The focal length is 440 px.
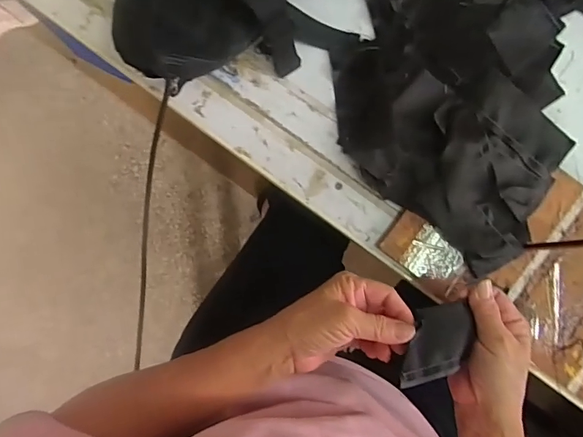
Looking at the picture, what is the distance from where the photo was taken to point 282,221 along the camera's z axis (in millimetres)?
560

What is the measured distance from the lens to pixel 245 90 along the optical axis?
1.522ft

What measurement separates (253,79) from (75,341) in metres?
0.97

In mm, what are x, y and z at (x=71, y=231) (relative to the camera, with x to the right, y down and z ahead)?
(-601, 38, 1184)

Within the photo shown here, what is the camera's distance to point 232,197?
1192 mm

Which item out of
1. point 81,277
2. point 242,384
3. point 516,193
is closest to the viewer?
point 242,384

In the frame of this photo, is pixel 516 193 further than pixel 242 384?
Yes

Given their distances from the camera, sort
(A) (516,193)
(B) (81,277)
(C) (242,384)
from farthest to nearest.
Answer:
(B) (81,277), (A) (516,193), (C) (242,384)

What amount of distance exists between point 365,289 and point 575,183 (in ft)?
0.88

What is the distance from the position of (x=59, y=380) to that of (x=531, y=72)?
1.20 meters

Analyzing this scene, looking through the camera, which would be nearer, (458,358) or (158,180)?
(458,358)

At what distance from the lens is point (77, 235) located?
1181 mm

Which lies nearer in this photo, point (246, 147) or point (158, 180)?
point (246, 147)

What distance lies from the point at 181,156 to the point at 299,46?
0.77 m

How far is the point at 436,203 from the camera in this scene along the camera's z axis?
1.426 ft

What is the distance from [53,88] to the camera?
1163 millimetres

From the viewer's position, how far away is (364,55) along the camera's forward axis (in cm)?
46.2

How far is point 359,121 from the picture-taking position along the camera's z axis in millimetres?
453

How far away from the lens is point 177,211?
3.923 feet

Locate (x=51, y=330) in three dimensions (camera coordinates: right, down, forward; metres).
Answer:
(-0.616, 0.287, 1.100)

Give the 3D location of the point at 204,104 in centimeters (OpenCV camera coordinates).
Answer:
(-9.1, -11.8, 46.2)

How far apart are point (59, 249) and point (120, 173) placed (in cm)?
26.5

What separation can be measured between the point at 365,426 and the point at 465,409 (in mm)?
95
